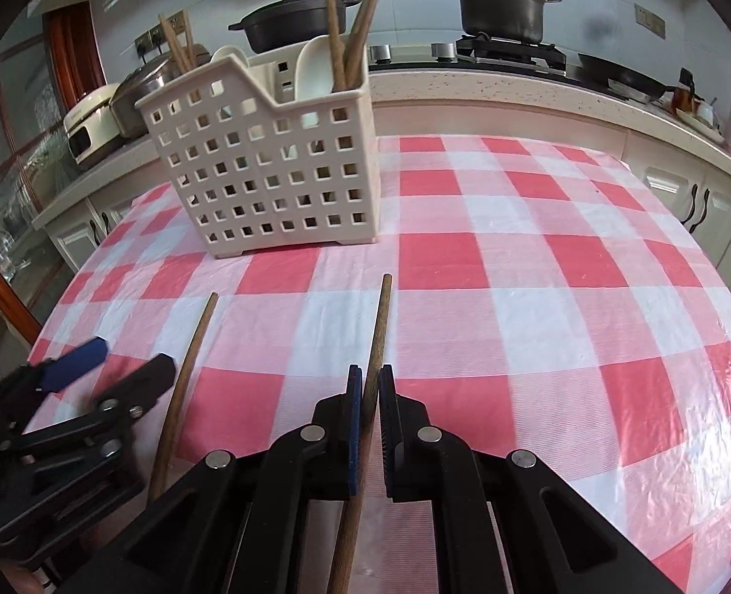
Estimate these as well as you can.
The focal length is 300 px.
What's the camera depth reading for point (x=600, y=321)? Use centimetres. 14.2
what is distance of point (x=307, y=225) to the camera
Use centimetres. 20.7
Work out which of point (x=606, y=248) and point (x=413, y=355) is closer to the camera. point (x=413, y=355)
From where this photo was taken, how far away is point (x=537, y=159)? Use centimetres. 29.9
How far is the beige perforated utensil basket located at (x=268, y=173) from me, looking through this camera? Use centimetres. 17.5
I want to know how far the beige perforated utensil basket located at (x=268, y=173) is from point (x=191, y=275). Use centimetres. 11.6
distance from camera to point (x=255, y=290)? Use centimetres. 19.9
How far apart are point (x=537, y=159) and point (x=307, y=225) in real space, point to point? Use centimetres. 29.2
